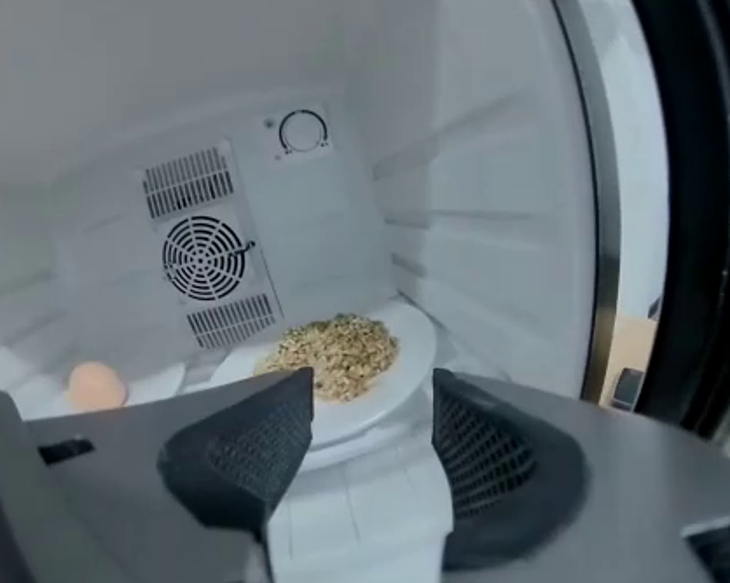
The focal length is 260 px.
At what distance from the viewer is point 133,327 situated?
9.26 inches

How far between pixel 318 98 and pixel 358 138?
5.8 centimetres

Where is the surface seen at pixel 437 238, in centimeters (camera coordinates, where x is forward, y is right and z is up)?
(15.0, 4.3, 3.1)

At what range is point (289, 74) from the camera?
0.562ft

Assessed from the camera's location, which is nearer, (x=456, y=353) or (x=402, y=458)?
(x=456, y=353)

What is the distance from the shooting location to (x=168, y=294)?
235 mm

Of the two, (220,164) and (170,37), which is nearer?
(170,37)

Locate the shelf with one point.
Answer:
(357, 491)

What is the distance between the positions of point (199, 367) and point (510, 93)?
340 mm

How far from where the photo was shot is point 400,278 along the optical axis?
0.798 ft

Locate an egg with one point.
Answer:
(95, 386)

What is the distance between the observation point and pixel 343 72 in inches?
7.00

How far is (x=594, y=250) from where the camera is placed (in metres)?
0.07

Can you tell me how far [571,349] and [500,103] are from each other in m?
0.10

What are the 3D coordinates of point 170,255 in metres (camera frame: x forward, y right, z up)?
(0.223, -0.189, 0.028)

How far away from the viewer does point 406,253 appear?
20.8 centimetres

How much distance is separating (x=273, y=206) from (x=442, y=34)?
0.20 meters

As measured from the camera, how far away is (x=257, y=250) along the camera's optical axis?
0.794 feet

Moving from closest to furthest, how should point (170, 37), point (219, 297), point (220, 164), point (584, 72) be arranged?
1. point (584, 72)
2. point (170, 37)
3. point (220, 164)
4. point (219, 297)
